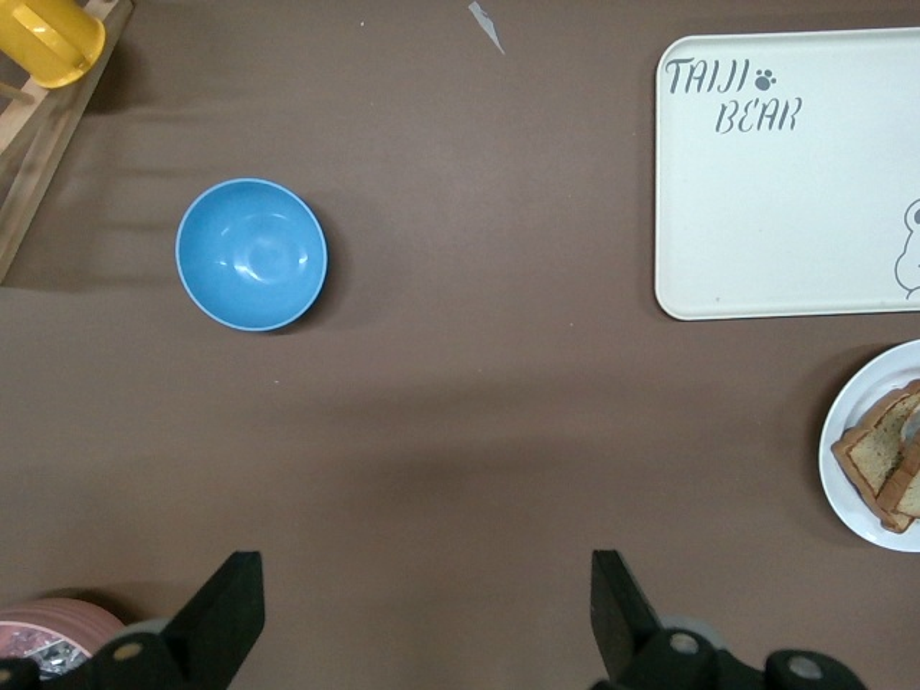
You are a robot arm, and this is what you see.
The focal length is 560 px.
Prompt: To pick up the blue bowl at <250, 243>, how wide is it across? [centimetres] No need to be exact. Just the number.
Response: 13

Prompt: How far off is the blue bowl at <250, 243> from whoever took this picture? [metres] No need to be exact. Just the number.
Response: 0.53

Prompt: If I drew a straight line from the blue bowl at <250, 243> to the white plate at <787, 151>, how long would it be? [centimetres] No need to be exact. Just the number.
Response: 52

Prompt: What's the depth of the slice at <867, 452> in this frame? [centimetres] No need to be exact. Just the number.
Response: 54

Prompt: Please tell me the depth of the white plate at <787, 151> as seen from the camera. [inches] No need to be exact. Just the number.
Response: 21

